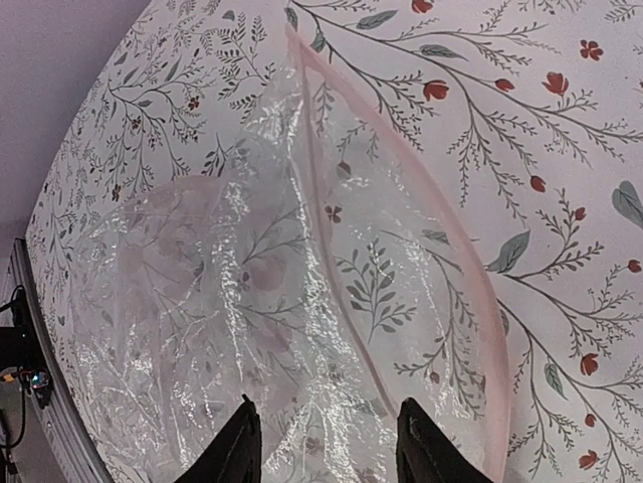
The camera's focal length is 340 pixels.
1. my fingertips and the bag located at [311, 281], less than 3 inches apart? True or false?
false
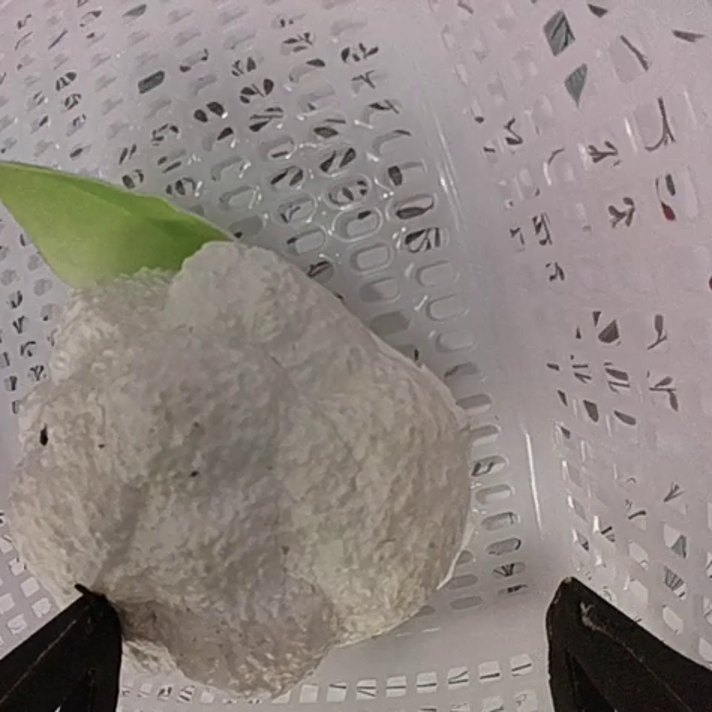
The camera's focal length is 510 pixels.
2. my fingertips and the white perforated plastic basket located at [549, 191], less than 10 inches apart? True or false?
true
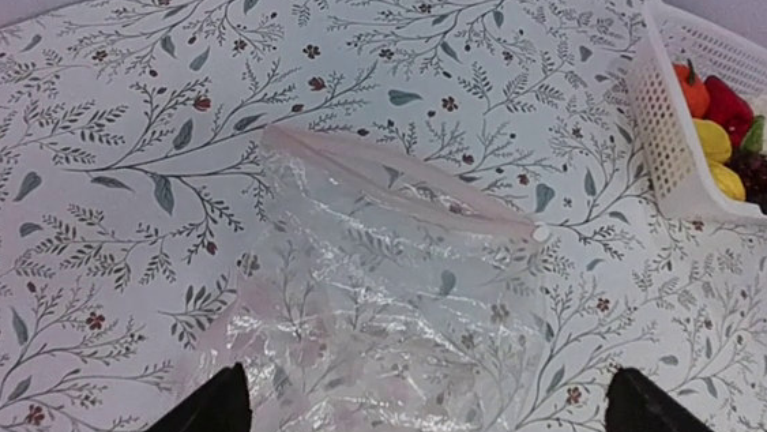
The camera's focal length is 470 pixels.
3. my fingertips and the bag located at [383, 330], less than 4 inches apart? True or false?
false
